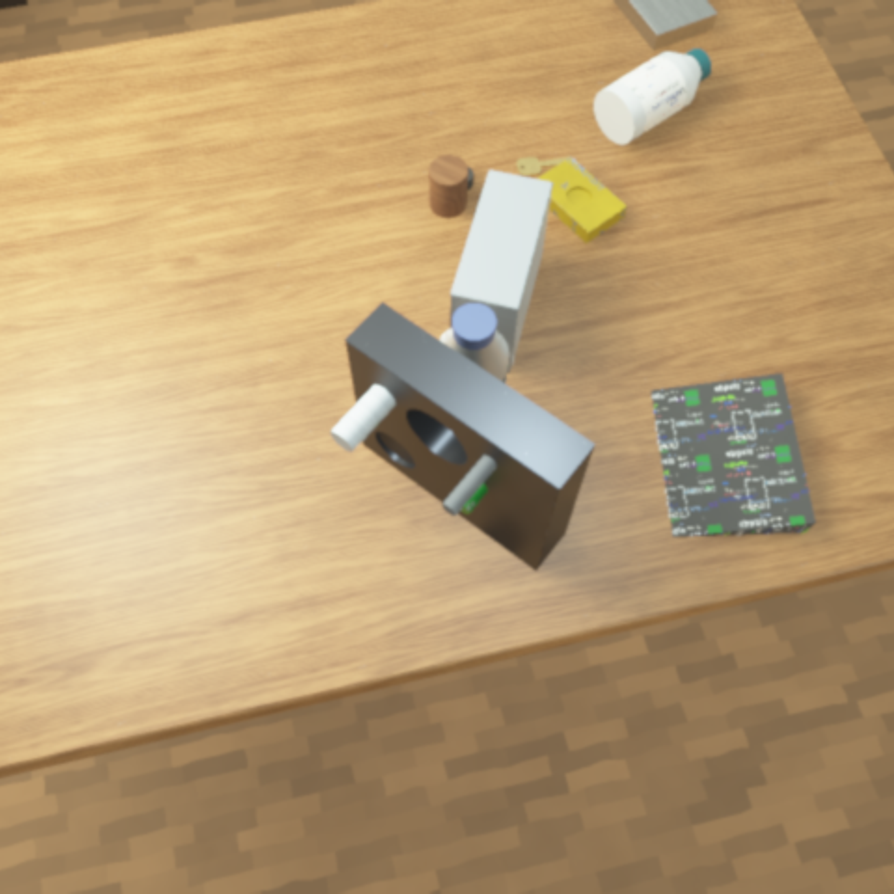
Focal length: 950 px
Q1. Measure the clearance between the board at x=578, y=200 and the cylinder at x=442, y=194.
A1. 6.0 centimetres

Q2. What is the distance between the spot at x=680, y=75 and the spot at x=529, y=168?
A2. 16.0 centimetres

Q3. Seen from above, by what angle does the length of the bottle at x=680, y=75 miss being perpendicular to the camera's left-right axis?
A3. 51°

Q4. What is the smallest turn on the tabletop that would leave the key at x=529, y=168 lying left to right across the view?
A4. 11°

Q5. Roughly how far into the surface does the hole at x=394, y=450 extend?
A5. 0.4 centimetres

